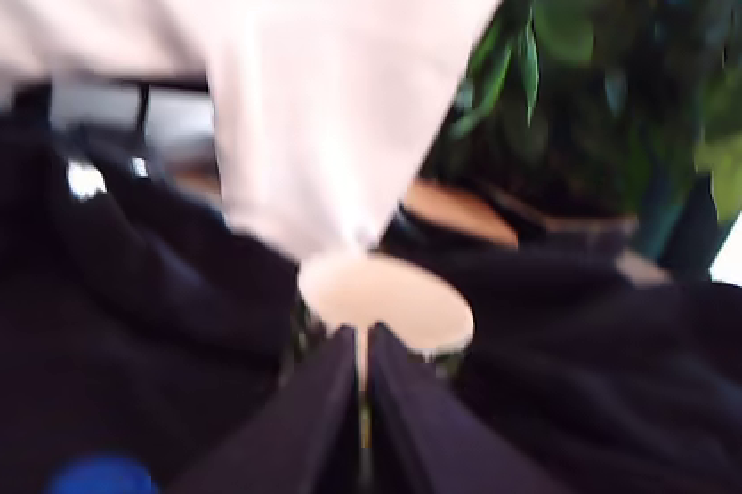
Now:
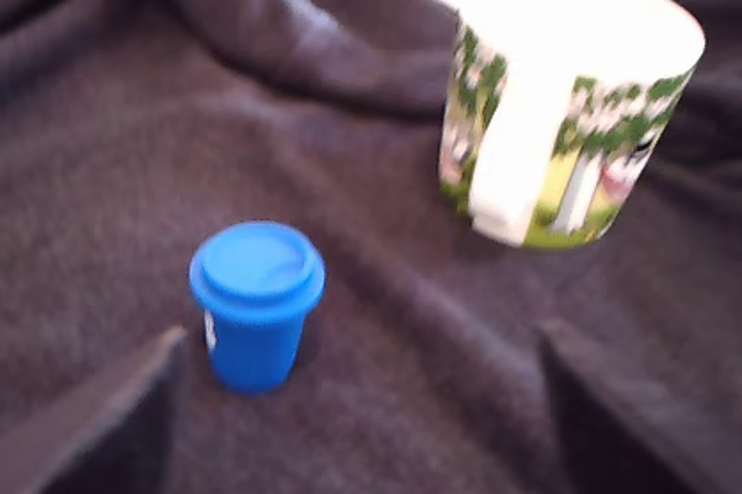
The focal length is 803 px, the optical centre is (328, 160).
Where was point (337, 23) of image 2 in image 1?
[203, 280]
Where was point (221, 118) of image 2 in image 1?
[90, 356]
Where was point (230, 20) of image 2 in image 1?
[110, 270]
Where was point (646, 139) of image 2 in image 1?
hidden
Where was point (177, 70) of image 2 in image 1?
[56, 310]
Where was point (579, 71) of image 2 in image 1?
hidden
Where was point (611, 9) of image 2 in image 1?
[407, 290]
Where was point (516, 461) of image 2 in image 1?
out of view
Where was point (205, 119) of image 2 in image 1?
[75, 357]
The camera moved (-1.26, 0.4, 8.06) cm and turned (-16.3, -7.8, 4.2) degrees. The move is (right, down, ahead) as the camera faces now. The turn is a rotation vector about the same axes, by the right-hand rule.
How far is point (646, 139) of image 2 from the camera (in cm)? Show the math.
In image 1: hidden, so can't triangulate
Depth: about 27.2 cm
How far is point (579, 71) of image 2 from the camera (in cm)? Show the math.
In image 1: hidden, so can't triangulate
Depth: about 24.8 cm
